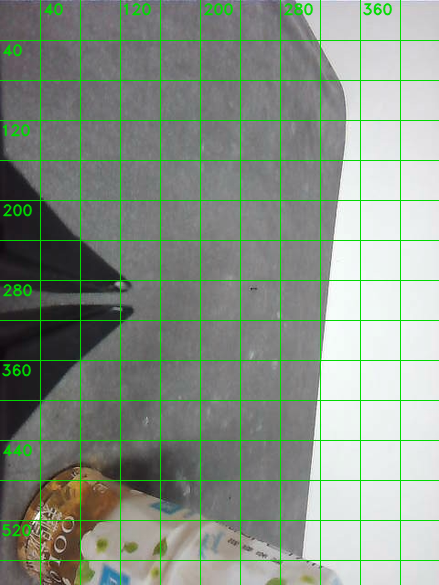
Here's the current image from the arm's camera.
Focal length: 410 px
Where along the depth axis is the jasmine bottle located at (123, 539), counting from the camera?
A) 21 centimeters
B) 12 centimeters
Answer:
A)
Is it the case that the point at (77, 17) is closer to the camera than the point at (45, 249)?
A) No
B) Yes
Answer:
A)
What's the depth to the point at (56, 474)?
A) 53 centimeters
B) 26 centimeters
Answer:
B)
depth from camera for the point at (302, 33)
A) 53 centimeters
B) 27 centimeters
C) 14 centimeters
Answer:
A)
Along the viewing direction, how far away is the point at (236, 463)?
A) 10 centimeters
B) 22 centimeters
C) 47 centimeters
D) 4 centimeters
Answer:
C)
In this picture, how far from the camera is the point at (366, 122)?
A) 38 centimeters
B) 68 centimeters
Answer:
B)
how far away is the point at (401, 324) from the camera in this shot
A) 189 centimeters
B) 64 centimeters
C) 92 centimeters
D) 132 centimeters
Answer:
B)
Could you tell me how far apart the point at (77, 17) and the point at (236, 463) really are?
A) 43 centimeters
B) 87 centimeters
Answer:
A)
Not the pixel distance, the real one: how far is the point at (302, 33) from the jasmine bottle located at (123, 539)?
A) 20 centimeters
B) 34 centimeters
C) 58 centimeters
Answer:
C)
